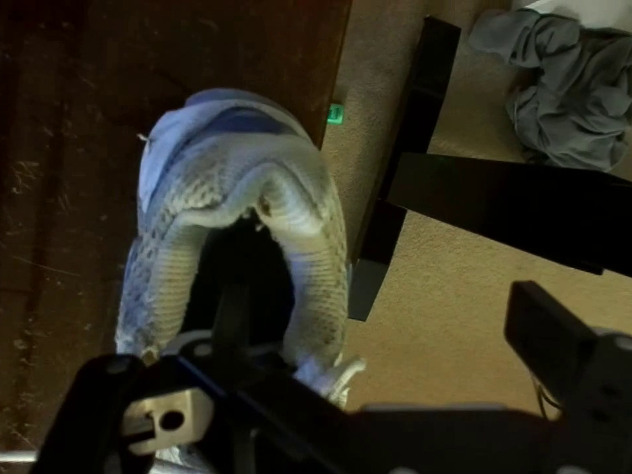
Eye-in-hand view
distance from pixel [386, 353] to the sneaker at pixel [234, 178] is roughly 111.3 cm
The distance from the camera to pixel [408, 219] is 114.2 cm.
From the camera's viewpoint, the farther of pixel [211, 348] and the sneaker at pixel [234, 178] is the sneaker at pixel [234, 178].
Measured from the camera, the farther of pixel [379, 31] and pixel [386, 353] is pixel [386, 353].
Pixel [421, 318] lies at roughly 120.2 cm from the camera.
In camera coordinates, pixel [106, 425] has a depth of 8.7 cm.
